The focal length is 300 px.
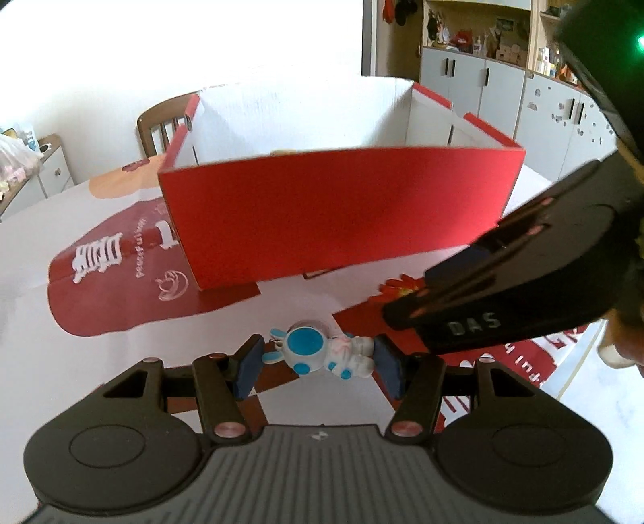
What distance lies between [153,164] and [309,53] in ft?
3.10

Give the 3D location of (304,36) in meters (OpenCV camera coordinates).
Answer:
(-0.055, -0.925, 0.939)

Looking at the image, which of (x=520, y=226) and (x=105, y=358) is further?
(x=105, y=358)

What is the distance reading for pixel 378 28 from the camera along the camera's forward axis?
2.23 meters

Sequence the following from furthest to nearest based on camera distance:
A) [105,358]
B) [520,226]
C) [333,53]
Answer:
[333,53]
[105,358]
[520,226]

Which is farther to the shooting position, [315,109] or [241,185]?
[315,109]

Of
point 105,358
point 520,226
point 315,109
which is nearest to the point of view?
point 520,226

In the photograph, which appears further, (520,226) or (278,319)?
(278,319)

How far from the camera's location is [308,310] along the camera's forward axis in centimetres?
21.1

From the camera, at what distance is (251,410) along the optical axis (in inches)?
6.06

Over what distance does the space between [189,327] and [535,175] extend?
561mm

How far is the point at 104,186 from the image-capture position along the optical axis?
1.234ft

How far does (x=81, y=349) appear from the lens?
0.17 m

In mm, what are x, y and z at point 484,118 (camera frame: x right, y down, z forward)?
(1223, -1101, 1766)

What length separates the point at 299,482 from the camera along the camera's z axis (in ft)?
0.14

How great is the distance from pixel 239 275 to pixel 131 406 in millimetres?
164

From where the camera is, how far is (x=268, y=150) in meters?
0.36

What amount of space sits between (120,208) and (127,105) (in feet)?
2.67

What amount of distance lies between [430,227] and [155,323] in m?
0.23

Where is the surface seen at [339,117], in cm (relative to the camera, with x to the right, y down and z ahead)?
(2.7, -19.2, 35.0)

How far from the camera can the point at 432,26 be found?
70.65 inches

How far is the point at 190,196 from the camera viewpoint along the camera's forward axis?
0.526 feet

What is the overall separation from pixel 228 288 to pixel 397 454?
0.642 feet
